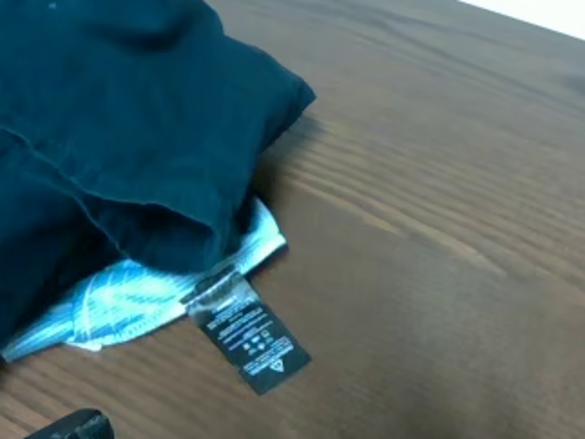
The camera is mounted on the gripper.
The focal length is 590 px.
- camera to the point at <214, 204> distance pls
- roughly 259 millimeters
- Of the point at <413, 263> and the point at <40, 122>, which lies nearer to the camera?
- the point at <40, 122>
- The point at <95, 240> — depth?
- roughly 273 millimeters
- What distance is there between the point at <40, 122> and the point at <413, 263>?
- roughly 184 millimeters
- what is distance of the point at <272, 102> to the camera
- roughly 324 millimeters
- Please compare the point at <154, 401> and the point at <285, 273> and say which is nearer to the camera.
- the point at <154, 401>
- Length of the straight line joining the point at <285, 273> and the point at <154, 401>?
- roughly 89 millimeters
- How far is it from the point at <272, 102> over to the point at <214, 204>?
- roughly 89 millimeters
